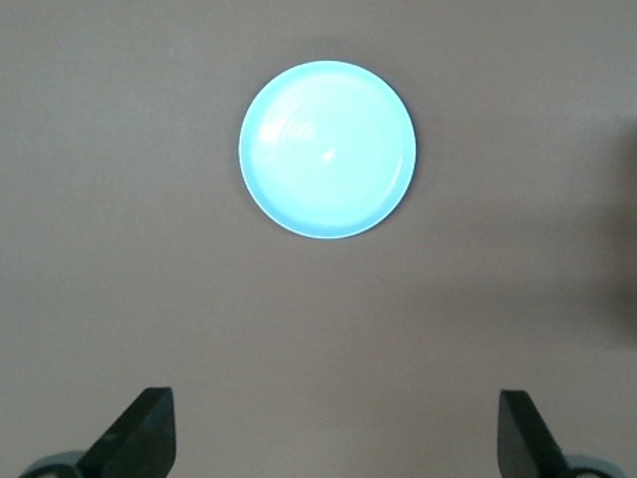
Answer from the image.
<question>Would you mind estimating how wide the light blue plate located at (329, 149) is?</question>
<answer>187 mm.</answer>
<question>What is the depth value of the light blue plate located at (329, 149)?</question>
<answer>588 mm.</answer>
